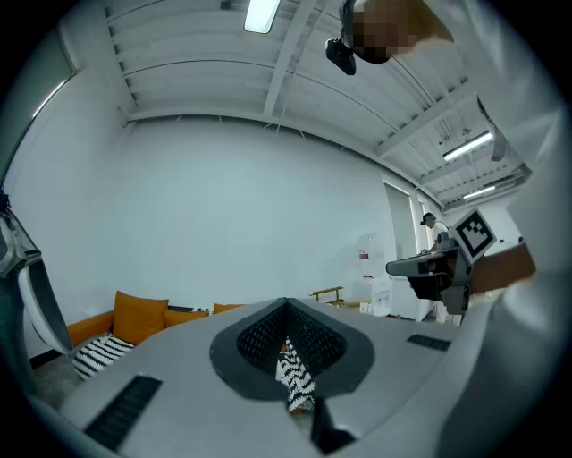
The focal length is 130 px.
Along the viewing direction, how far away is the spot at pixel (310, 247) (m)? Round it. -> approximately 1.37 m
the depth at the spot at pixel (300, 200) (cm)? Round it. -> approximately 146 cm
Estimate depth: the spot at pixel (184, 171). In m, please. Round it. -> approximately 1.15 m
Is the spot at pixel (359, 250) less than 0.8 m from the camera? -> no
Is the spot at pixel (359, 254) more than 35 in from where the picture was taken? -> yes
